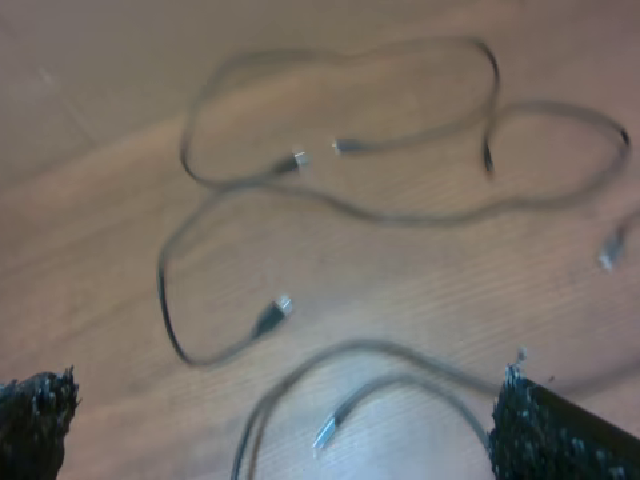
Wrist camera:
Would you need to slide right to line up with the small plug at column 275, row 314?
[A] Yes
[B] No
B
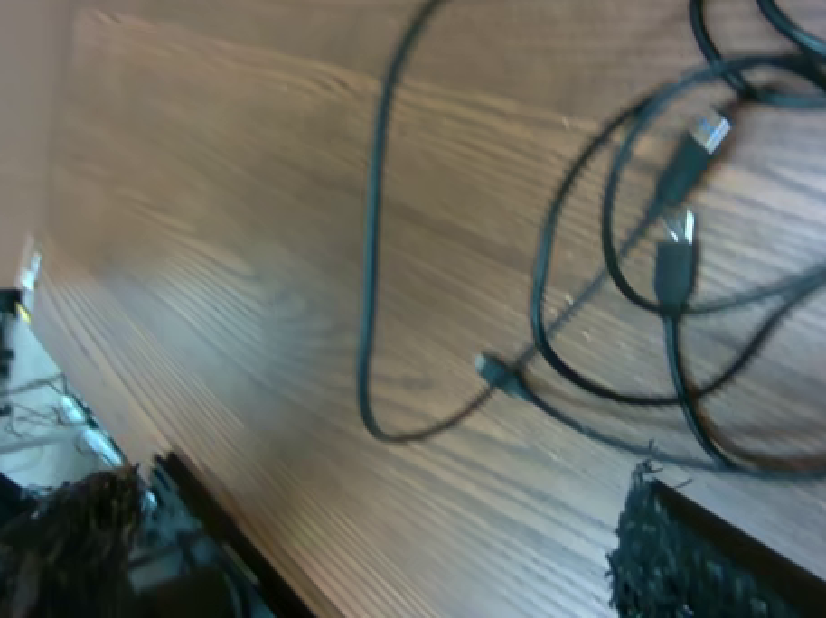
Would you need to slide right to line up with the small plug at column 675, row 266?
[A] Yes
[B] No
A
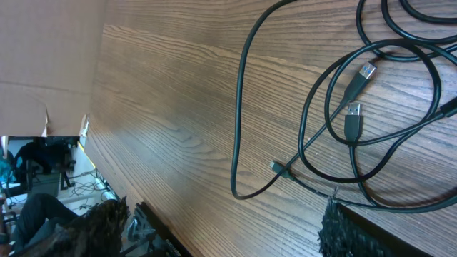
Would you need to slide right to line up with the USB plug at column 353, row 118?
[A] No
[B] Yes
B
